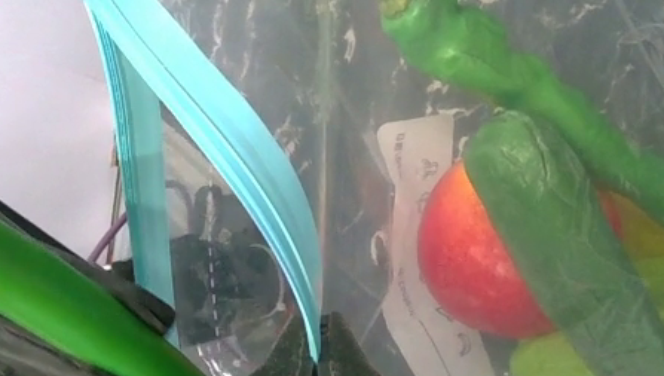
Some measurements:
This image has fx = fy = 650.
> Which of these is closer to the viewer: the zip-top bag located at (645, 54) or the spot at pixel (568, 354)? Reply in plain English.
Going with the spot at pixel (568, 354).
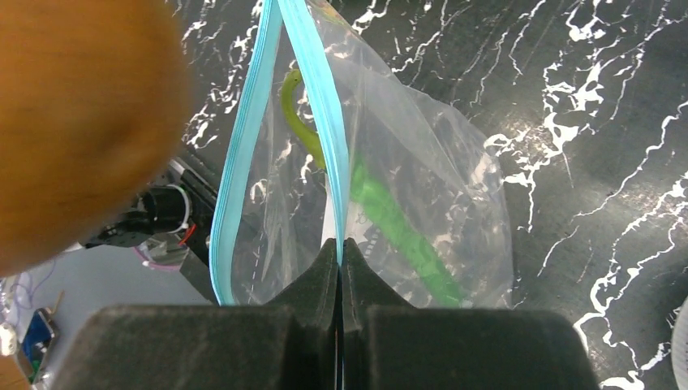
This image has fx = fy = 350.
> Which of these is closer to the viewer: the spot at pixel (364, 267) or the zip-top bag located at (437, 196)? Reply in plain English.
Going with the spot at pixel (364, 267).
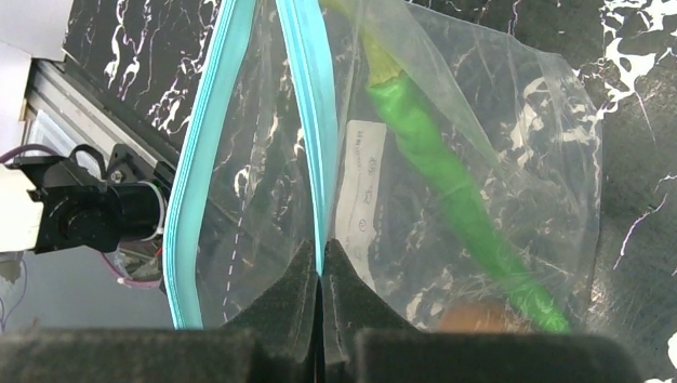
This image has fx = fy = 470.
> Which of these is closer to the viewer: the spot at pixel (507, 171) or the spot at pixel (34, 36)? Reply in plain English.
Going with the spot at pixel (507, 171).
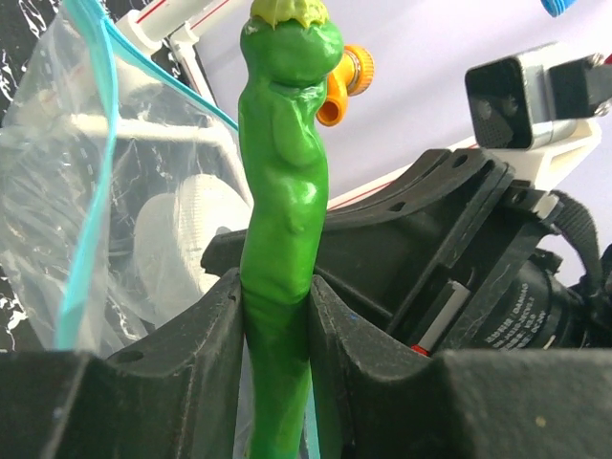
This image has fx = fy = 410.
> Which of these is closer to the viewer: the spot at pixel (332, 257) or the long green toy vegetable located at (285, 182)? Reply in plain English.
Going with the long green toy vegetable located at (285, 182).
